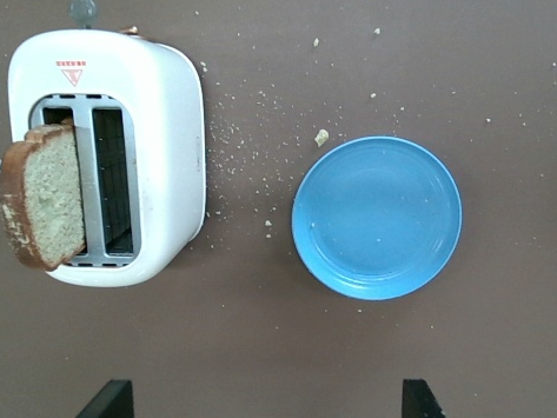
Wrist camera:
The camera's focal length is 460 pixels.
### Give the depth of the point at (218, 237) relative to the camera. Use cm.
I'd say 56.7 cm.

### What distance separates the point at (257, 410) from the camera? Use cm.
It's roughly 62.2 cm from the lens.

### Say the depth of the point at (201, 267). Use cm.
It's 57.7 cm away.

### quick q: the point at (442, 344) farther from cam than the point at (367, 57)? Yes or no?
yes

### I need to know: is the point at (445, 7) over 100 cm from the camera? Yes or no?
no

